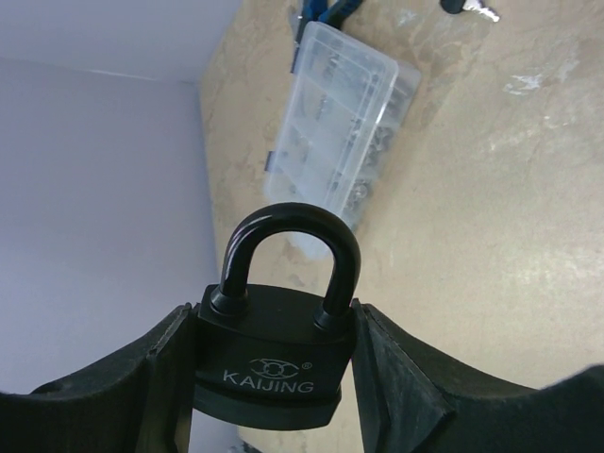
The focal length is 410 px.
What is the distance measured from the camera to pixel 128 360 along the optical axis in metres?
0.083

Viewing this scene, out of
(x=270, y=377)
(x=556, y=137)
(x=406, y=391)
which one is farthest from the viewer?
(x=556, y=137)

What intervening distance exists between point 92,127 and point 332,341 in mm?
764

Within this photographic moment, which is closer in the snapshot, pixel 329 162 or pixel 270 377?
pixel 270 377

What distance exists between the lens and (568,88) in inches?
9.75

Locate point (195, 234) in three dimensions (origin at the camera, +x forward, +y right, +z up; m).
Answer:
(0.792, -0.208, -0.016)

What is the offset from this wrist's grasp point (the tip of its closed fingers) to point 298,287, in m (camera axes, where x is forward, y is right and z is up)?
(0.377, 0.004, -0.050)

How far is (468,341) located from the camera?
313 millimetres

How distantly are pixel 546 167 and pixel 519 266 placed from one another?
0.217 ft

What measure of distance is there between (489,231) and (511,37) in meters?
0.130

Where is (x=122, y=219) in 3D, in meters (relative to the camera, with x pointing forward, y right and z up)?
(0.731, -0.328, 0.013)

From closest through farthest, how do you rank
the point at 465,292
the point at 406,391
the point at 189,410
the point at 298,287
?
the point at 406,391, the point at 189,410, the point at 465,292, the point at 298,287

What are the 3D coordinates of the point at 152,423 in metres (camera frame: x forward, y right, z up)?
(0.080, -0.030, -0.040)

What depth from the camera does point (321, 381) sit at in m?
0.138

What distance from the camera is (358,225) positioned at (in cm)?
41.7

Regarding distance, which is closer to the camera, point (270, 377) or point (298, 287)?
point (270, 377)

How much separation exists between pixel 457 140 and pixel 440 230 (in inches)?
2.80

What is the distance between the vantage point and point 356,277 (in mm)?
127

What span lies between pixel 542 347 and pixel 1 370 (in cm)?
70.8

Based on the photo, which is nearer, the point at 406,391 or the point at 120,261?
the point at 406,391

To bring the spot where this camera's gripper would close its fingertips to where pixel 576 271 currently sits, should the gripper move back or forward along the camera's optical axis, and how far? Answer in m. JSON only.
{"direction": "forward", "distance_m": 0.101}

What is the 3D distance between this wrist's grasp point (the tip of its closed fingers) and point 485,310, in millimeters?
210

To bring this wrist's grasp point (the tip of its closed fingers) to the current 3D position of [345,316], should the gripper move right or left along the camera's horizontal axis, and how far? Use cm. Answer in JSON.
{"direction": "right", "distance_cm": 2.3}

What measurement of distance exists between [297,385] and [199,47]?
0.741 metres

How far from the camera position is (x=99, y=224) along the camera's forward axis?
71.0 cm

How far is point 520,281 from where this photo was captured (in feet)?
0.910

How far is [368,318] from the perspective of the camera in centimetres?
11.9
